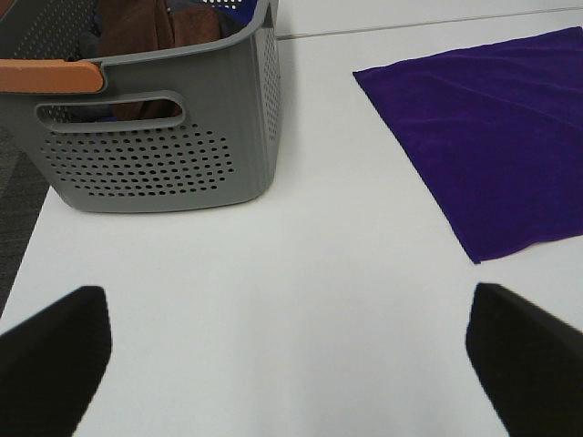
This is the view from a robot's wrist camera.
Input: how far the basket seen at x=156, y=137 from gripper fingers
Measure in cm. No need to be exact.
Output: 31 centimetres
